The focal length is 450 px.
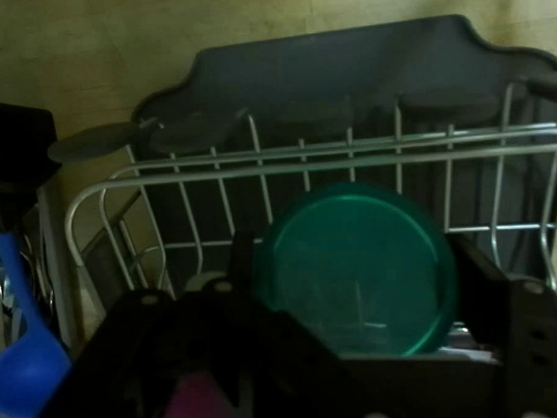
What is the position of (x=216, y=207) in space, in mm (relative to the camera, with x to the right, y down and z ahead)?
(-47, -1, 340)

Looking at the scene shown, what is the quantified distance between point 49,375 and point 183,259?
0.690 ft

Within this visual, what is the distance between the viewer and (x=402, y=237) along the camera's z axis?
0.499 ft

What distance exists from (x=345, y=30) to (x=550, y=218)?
189 millimetres

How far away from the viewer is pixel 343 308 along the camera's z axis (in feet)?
0.482

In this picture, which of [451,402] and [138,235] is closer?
[451,402]

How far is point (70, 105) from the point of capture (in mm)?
357

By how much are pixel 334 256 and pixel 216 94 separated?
201 mm

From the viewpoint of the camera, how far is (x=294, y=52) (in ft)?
0.995

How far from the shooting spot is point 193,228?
347 millimetres

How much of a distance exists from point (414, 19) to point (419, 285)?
20.8cm

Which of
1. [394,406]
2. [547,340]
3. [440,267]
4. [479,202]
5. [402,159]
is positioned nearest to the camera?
[394,406]

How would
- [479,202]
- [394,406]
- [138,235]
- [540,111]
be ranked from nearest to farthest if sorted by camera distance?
[394,406] → [540,111] → [479,202] → [138,235]

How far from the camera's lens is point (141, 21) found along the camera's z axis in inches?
12.40

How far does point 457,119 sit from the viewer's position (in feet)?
0.635

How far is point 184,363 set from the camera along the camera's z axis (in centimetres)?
11.5

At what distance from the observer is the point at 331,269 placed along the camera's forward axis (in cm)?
15.1

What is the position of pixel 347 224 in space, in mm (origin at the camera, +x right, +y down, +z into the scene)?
(24, 5, 155)

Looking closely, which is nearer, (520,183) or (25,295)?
(520,183)

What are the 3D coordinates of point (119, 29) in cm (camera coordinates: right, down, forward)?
(-11.5, -12.9, 32.0)

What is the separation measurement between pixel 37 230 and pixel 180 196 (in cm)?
14.5

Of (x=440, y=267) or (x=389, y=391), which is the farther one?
(x=440, y=267)

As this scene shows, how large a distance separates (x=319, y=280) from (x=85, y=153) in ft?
0.481
